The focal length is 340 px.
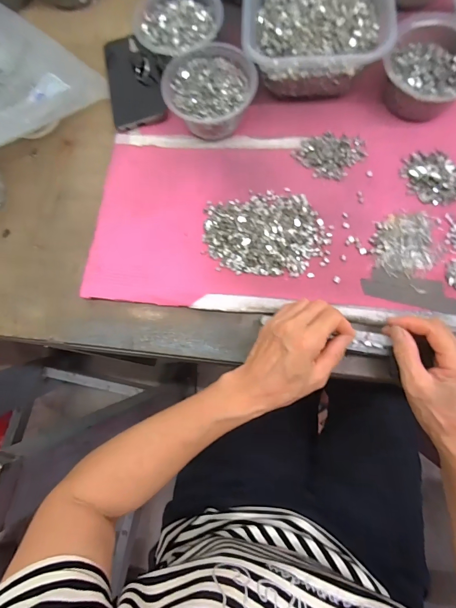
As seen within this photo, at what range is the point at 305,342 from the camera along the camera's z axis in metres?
0.310

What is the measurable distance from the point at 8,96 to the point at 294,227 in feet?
1.418

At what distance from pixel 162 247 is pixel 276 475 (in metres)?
0.370

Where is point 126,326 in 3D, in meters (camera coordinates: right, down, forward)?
(-0.125, 0.027, 0.418)

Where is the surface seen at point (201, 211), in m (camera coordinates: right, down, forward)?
(-0.034, -0.118, 0.433)

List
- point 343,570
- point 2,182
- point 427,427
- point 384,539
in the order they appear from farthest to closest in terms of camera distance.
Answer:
point 2,182
point 384,539
point 343,570
point 427,427

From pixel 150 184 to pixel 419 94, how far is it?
13.46 inches

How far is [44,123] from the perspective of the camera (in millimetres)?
466

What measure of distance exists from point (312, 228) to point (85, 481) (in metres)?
0.360

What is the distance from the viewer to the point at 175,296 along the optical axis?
1.363 ft

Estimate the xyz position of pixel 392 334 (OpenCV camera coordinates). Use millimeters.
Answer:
(170, 31, 351)

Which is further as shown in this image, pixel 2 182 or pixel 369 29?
pixel 2 182

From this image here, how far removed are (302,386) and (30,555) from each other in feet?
0.869

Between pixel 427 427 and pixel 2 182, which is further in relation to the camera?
pixel 2 182

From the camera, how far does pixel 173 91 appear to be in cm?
42.5

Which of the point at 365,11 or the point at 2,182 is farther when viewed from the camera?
the point at 2,182

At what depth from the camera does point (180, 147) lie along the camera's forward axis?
464 millimetres

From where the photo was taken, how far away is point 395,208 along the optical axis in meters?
0.413

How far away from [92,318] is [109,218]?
131 mm

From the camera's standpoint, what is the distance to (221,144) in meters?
0.460

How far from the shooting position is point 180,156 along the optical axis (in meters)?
0.461

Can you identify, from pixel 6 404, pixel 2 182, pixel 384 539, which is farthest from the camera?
pixel 6 404

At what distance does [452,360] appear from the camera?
309mm
